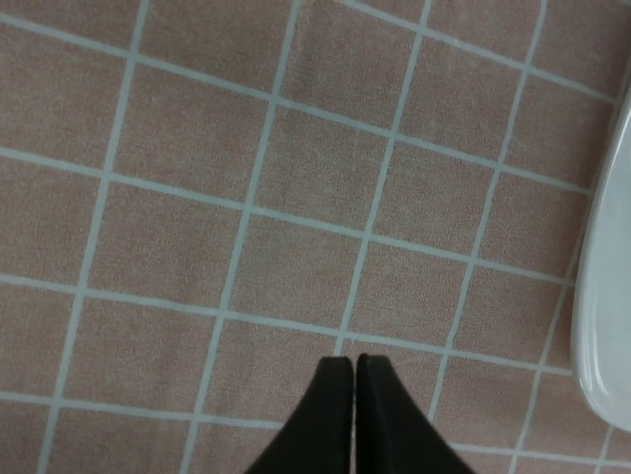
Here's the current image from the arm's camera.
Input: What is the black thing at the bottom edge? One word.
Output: Gripper
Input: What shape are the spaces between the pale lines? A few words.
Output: Roughly square
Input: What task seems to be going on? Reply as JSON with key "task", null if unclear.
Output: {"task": null}
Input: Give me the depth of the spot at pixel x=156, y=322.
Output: 21.6 cm or so.
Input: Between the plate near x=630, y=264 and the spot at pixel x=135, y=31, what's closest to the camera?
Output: The spot at pixel x=135, y=31 is in front.
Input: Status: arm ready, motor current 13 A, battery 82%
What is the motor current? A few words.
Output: 13 A
